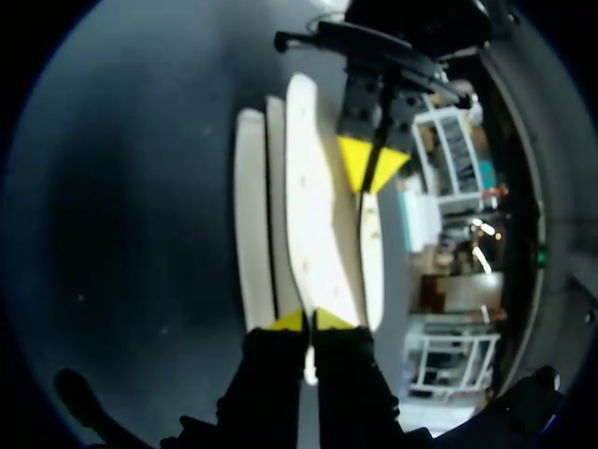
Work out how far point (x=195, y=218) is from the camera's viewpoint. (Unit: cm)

10.6

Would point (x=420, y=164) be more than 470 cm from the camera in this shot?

no

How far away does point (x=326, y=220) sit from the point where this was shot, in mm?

122

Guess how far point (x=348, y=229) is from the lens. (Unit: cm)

14.0

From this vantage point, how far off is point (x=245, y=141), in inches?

5.3

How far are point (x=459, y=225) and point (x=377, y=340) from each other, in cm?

385.2

